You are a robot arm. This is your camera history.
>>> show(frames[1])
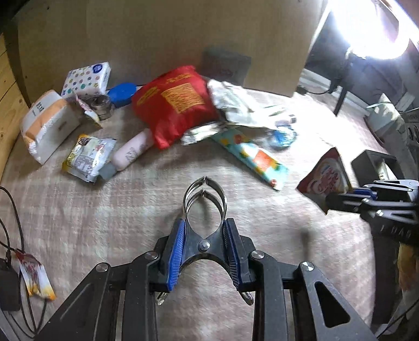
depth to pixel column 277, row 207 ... 17.6 cm
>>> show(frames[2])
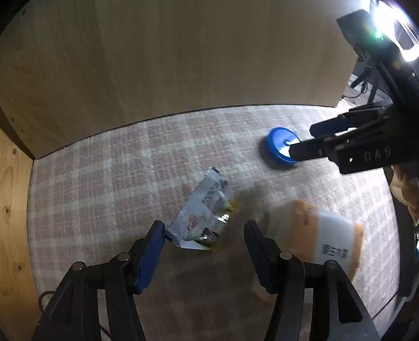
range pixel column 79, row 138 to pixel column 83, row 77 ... 9.0 cm
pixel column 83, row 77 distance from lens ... 11.6 cm
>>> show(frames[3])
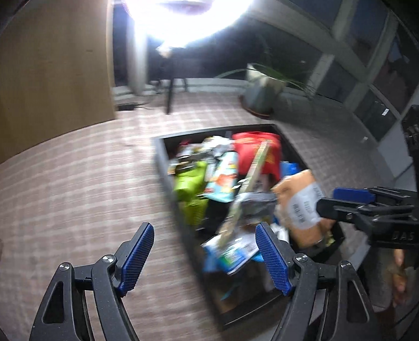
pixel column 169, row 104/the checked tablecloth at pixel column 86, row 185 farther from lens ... pixel column 169, row 104
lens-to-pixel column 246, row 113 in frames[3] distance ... 52.4 cm
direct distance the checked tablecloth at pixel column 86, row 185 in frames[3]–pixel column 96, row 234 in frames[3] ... 10.9 cm
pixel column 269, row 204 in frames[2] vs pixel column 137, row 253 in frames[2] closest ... pixel column 137, row 253 in frames[2]
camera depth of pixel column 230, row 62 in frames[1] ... 21.8 cm
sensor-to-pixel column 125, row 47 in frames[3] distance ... 35.0 cm
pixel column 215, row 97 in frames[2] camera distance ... 19.7 cm
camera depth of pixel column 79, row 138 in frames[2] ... 17.4 cm
